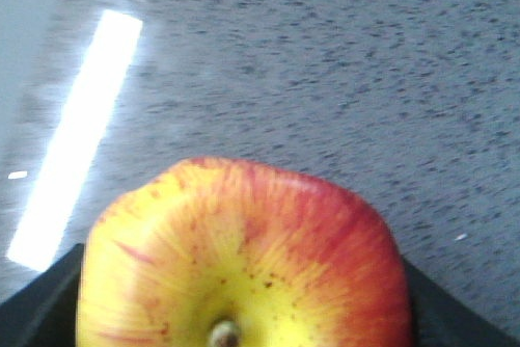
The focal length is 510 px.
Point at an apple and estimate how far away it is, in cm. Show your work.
Position in the image: (244, 295)
Endpoints: (80, 288), (406, 288)
Span in the image = 406 − 80 = 326 px
Actual span ≈ 6.1 cm
Distance = focal length × actual span / span in the image = 510 × 6.1 / 326 = 9.5 cm
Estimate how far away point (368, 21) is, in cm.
21.9
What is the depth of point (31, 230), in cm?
22.2
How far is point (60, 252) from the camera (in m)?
0.220
